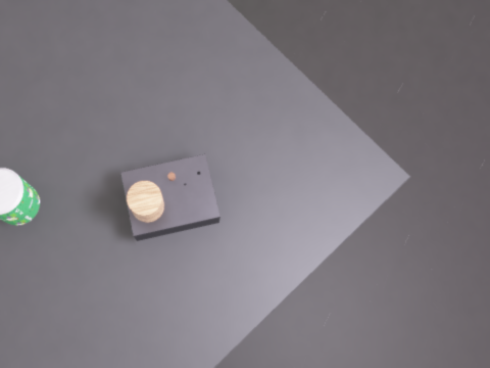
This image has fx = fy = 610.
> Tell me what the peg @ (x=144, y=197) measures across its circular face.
approx. 2.1 inches
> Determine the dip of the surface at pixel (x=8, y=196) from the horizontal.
approx. 0°
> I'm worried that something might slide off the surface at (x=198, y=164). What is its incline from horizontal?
approx. 0°
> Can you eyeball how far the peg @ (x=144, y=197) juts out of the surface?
approx. 2.5 inches
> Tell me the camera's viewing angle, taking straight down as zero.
approx. 14°
